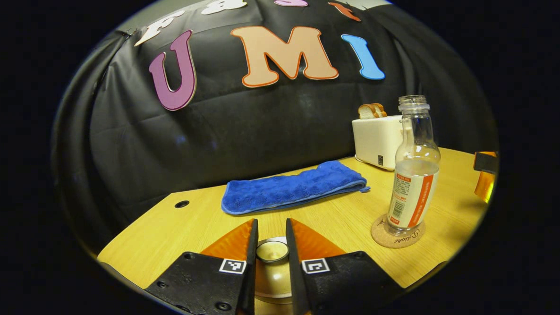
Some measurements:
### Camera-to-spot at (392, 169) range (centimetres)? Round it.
35

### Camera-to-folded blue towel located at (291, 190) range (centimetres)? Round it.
32

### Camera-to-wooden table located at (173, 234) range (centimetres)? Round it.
23

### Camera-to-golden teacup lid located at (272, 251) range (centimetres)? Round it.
10

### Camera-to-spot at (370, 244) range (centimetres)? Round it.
15

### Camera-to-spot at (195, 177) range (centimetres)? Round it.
52

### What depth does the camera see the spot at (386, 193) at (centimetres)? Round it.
27

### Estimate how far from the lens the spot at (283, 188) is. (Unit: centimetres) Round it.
34

